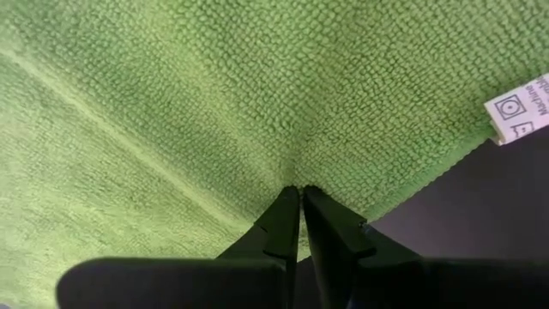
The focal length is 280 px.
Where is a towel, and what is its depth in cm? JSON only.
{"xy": [185, 104], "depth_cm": 10.5}
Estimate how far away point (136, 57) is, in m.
0.099
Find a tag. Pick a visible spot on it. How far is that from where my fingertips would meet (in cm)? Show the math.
Where the fingertips would meet: pixel (302, 205), depth: about 11.0 cm
Tag: pixel (517, 110), depth: about 8.6 cm
Forward = object depth - fingertip depth = 8.6 - 11.0 = -2.4 cm
Right of the fingertips: about 6.6 cm
Down from the fingertips: about -3.4 cm
Distance = sqrt(forward^2 + right^2 + down^2) = sqrt((-2.4)^2 + 6.6^2 + (-3.4)^2) = 7.8 cm
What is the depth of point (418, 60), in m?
0.089
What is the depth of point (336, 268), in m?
0.073
